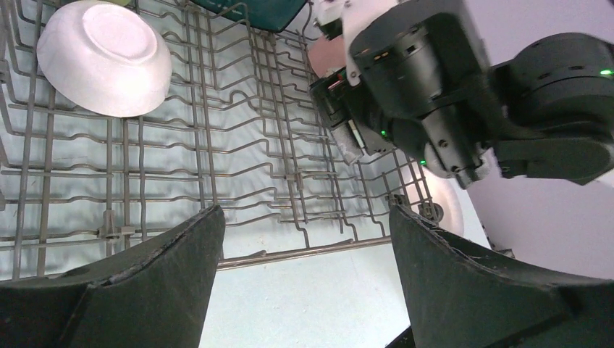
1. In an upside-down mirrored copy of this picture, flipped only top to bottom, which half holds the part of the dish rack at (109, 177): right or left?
Left
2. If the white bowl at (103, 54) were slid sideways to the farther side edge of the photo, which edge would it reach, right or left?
Right
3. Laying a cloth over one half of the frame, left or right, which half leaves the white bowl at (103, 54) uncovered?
Right
